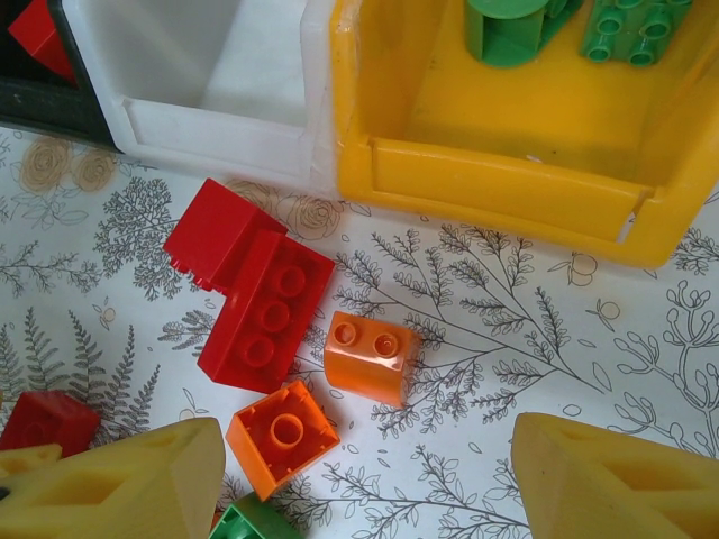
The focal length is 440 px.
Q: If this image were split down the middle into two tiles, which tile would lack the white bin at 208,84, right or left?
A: right
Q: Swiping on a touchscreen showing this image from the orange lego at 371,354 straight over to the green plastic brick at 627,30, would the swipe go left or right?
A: right
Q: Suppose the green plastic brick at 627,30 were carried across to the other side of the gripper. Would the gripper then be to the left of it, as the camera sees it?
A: no
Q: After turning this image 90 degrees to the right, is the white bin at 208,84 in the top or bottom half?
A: top
